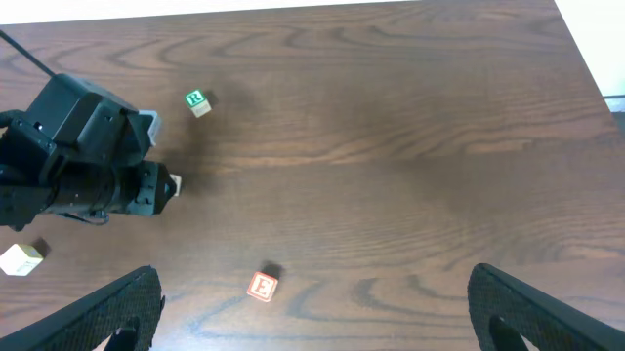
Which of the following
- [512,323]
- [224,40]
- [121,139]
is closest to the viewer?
[512,323]

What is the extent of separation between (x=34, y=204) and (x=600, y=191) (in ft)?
2.372

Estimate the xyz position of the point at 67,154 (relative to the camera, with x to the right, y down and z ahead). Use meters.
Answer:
(-0.204, -0.017, 0.265)

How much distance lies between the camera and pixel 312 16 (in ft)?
2.065

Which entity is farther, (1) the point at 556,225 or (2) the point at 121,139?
(1) the point at 556,225

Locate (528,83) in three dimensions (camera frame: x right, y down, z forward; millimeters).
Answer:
(398, -165, 570)

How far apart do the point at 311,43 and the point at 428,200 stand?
0.360m

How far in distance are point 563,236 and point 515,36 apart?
38.8 cm

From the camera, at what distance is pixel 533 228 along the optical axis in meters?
0.474

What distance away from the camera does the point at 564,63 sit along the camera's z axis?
586mm

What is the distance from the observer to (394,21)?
0.624m

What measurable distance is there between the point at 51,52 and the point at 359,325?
0.731 m

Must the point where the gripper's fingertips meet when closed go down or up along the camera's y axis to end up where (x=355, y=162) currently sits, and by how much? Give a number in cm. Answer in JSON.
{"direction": "up", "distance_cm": 5.4}

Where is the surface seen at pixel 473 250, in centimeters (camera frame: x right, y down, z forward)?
(24.1, 11.2, 46.3)

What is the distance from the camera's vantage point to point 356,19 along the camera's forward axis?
2.050ft

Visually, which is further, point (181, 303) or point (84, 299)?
point (181, 303)

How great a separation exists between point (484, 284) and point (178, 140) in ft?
1.723

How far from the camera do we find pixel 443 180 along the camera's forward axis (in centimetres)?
50.2

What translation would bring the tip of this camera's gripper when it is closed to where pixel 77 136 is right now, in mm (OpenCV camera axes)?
(-197, -66, 171)

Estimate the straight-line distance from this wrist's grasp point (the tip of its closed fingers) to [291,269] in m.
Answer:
0.375

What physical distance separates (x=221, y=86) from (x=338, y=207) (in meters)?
0.302

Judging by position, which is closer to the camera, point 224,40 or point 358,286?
point 358,286

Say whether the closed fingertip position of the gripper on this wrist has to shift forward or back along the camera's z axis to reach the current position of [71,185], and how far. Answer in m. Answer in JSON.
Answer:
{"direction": "forward", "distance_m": 0.188}

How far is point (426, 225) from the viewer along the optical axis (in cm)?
47.7

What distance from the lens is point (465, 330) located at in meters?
0.425

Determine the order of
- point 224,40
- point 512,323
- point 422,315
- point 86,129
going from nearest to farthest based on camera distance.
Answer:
point 512,323 → point 86,129 → point 422,315 → point 224,40

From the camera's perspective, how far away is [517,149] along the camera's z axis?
52.2 cm
